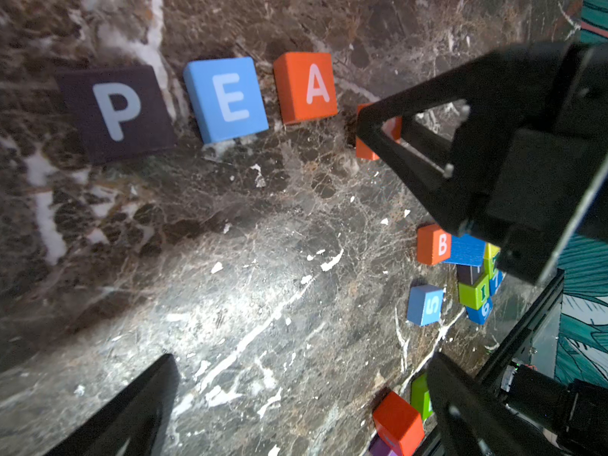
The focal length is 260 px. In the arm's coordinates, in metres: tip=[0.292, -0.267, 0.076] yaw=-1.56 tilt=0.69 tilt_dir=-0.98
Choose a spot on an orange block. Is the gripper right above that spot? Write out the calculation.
Orange block: pixel (304, 70)
Going straight down, the gripper lands at: (242, 306)
Gap right in the image ≈ 0.029 m
Gap up in the image ≈ 0.119 m
Image right, in the arm's axes = (cos(yaw), sin(yaw)) = (cos(-1.56), sin(-1.56)) = (0.011, -1.000)
Image up, in the arm's axes = (-sin(yaw), cos(yaw)) = (1.000, 0.011)
Move = gap right * image right + gap up * image up = 0.029 * (0.011, -1.000) + 0.119 * (1.000, 0.011) = (0.119, -0.028) m
Goal = tip + move = (0.292, -0.267) + (0.119, -0.028) = (0.411, -0.295) m
Length of the move = sqrt(0.119^2 + (-0.028)^2) = 0.122 m
Lined up (within 0.02 m)? 0.122 >= 0.02, so no
